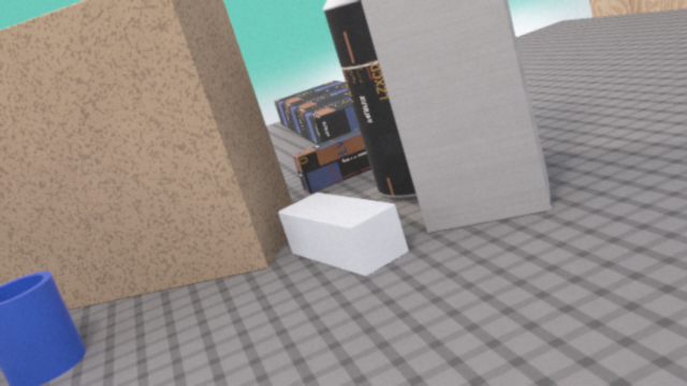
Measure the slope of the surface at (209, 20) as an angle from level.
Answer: 90°.
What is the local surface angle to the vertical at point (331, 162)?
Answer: 0°.
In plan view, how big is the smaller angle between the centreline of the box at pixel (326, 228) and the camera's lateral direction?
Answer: 55°.
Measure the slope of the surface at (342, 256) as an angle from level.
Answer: 90°.
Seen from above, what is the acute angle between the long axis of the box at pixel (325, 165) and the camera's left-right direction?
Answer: 21°.
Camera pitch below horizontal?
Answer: 16°.
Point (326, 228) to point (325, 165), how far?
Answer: 0.16 m.
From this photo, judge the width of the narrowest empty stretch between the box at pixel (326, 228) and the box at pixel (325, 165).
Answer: 0.10 m.
